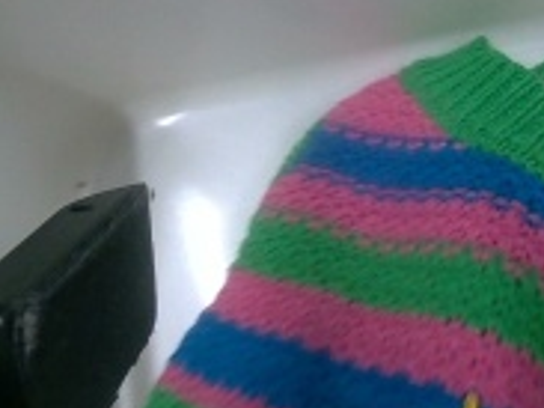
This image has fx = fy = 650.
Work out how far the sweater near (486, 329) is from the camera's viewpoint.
Approximately 12.3 cm
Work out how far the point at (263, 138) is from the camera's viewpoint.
Approximately 19.0 cm
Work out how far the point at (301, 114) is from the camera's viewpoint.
Approximately 18.9 cm
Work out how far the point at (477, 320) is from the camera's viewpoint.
Approximately 12.4 cm
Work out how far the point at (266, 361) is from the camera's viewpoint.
Approximately 14.0 cm
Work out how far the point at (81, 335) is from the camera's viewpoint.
Approximately 7.8 cm
